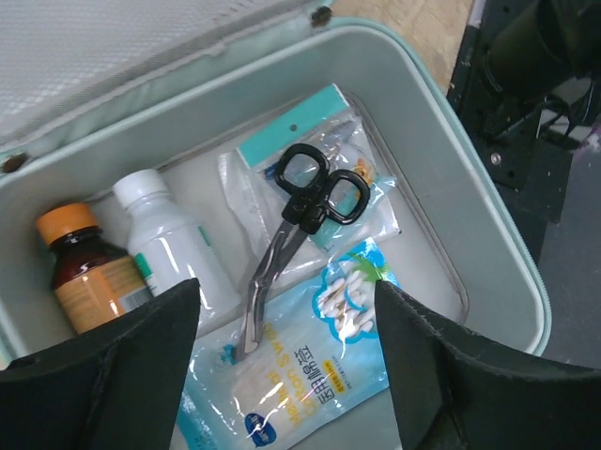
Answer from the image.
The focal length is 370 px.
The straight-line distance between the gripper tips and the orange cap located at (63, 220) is 6 inches.
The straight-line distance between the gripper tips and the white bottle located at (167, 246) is 4 inches.
